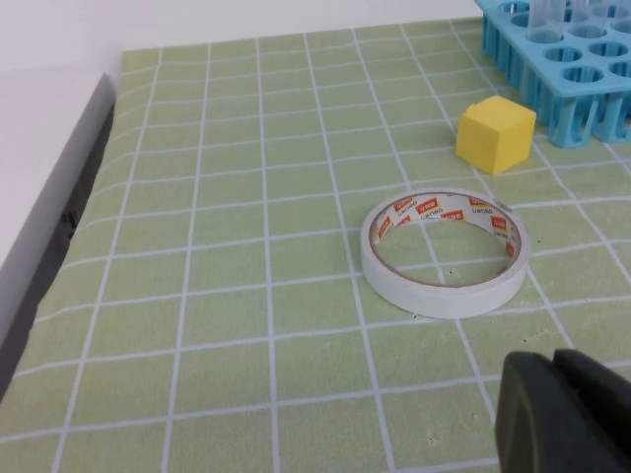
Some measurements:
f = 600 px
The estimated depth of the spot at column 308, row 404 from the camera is 29.1 cm.
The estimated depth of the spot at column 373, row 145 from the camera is 47.3 cm.
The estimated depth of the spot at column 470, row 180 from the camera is 42.4 cm.
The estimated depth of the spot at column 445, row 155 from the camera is 45.4 cm.
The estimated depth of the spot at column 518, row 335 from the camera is 31.4 cm.
